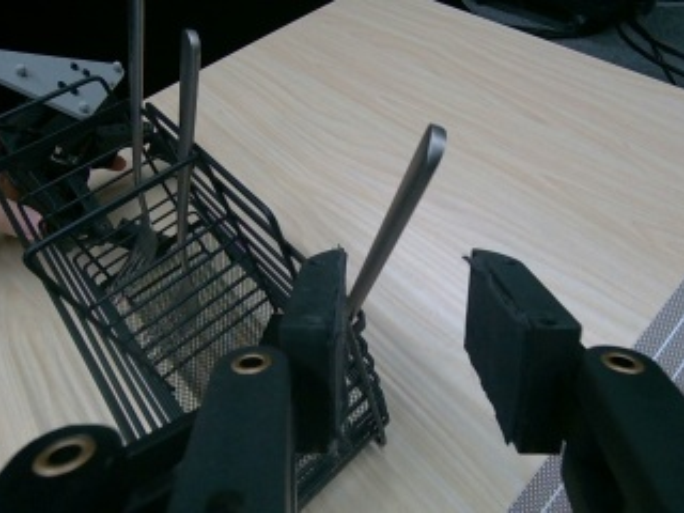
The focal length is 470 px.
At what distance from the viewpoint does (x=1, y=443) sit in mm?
291

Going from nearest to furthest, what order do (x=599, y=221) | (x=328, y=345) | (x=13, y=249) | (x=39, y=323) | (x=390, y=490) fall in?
(x=328, y=345), (x=390, y=490), (x=599, y=221), (x=39, y=323), (x=13, y=249)

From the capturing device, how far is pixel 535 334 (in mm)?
71

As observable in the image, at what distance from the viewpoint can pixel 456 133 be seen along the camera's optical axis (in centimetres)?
40.0

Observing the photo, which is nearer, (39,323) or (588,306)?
(588,306)

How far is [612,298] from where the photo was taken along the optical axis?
28.2cm

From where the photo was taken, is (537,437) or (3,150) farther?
(3,150)

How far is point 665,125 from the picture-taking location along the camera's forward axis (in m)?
0.37

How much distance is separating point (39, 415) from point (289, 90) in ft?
1.15

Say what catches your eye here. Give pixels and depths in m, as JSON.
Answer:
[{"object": "fork", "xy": [142, 240], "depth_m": 0.321}]

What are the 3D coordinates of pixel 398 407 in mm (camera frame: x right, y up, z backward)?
(33, -86, -265)

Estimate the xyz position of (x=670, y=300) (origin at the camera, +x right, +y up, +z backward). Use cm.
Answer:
(20.2, -2.7, -27.4)

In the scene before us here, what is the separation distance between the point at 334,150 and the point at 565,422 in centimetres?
35.9

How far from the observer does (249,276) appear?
32.4 centimetres

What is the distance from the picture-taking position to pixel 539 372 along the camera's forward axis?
73 millimetres

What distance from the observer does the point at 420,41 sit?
50.1cm

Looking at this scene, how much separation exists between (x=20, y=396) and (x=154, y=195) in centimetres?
18.6

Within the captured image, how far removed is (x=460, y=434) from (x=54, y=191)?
30.1cm
